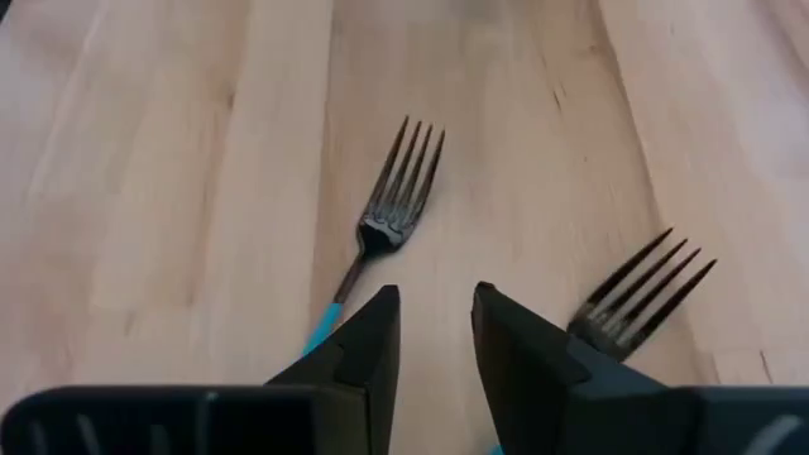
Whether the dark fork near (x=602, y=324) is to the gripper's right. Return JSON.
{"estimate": true}
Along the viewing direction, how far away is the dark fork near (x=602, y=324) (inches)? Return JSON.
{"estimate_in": 5.7}
